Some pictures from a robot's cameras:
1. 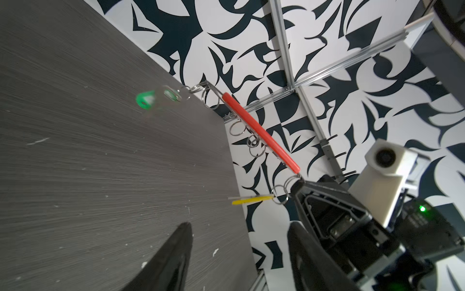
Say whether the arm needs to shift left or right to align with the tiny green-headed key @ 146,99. That's left.
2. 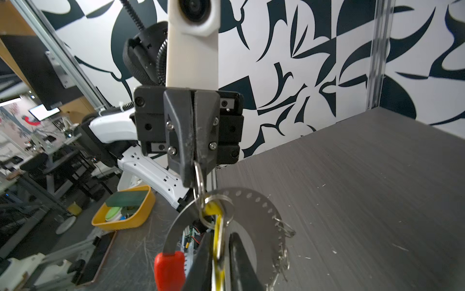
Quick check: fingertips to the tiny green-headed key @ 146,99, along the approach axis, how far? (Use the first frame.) 37.3 cm along the approach axis.
